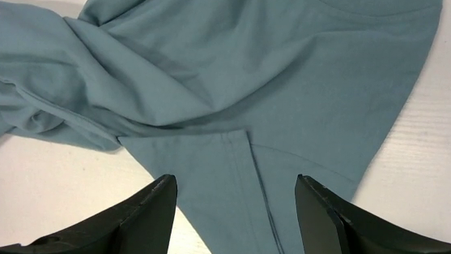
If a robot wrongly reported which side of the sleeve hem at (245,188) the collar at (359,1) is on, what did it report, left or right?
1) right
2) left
2
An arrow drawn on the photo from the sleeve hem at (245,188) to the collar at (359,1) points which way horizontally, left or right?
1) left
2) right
2
